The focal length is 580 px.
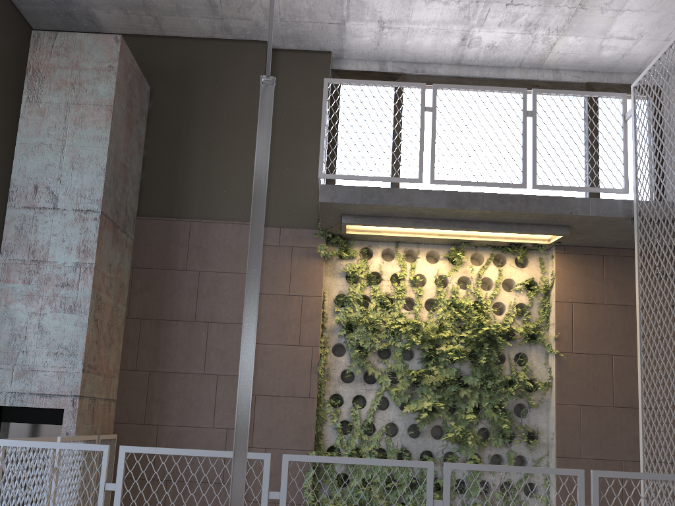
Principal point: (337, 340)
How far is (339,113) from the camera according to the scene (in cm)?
620

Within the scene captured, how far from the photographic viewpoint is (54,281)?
189 inches

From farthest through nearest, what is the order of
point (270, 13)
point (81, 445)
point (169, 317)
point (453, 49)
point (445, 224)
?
point (453, 49)
point (169, 317)
point (445, 224)
point (81, 445)
point (270, 13)

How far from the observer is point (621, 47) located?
5.86 meters

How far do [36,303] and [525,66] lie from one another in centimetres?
543

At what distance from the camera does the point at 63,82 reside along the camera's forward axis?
5073mm

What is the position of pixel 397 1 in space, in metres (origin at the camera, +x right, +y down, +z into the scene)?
(0.56, -3.15, 5.39)

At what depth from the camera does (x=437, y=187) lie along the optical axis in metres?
6.08

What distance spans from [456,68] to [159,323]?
4.15 metres

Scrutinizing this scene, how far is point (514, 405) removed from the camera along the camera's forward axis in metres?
5.73

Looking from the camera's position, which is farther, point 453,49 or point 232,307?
point 453,49

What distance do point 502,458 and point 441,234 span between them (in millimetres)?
2284

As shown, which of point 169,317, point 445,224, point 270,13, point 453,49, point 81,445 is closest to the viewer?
point 270,13

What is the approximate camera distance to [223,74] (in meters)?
5.97

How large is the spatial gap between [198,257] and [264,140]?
3.28 m

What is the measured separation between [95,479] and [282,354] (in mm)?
1993

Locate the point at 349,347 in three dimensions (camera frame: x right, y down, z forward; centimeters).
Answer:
(12, 8, 580)

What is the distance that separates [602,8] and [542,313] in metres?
2.87

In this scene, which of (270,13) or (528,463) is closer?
(270,13)

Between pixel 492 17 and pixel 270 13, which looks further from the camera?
pixel 492 17

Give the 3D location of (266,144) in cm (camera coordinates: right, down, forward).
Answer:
(-31, -86, 256)

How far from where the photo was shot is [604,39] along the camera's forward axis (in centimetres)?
575

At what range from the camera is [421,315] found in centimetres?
585
